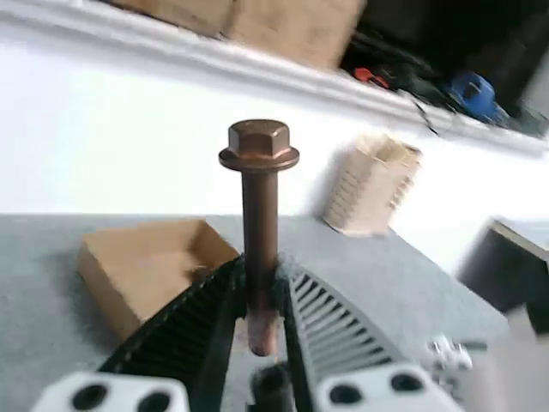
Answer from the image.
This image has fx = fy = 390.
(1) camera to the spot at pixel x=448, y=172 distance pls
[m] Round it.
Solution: Roughly 0.93 m.
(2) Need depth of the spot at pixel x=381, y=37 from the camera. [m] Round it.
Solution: Roughly 0.79 m.
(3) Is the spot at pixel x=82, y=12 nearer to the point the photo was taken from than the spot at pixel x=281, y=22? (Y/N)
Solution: Y.
